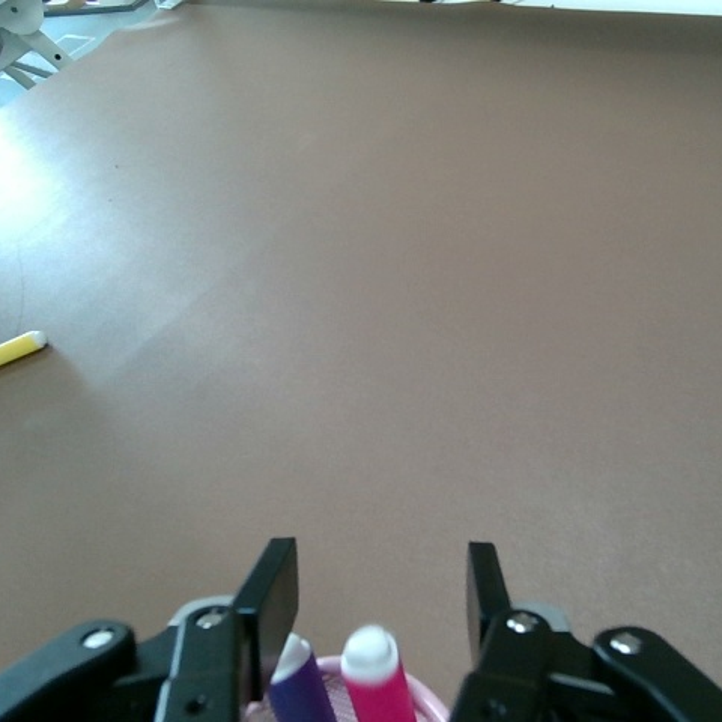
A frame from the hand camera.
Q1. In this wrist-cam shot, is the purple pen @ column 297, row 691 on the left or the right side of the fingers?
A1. left

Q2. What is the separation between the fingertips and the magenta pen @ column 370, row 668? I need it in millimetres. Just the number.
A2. 27

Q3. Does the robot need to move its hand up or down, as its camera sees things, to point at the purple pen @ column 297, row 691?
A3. down

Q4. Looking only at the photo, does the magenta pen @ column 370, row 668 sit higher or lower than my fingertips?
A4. lower

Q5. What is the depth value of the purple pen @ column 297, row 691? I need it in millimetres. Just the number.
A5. 162

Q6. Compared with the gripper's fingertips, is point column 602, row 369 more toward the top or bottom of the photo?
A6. top

